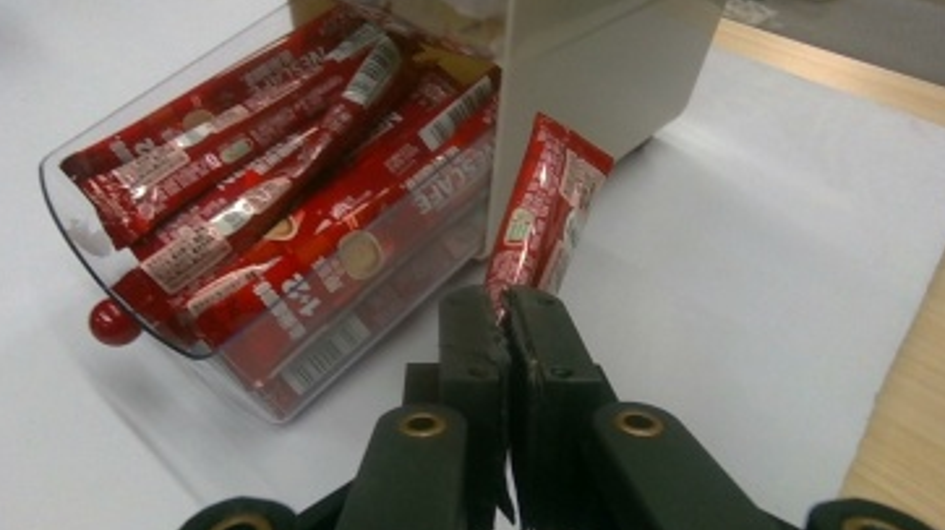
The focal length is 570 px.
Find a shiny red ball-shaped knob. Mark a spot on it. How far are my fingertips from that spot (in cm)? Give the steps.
Where the fingertips would meet: pixel (487, 325), depth ≈ 11.2 cm
Shiny red ball-shaped knob: pixel (116, 327), depth ≈ 19.1 cm
Forward = object depth - fingertip depth = 19.1 - 11.2 = 7.9 cm
Right of the fingertips ≈ -11.9 cm
Down from the fingertips ≈ 0.5 cm
Distance = sqrt(forward^2 + right^2 + down^2) = sqrt(7.9^2 + (-11.9)^2 + 0.5^2) = 14.3 cm
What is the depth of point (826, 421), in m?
0.211
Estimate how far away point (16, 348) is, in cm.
22.6
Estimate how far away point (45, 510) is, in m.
0.187
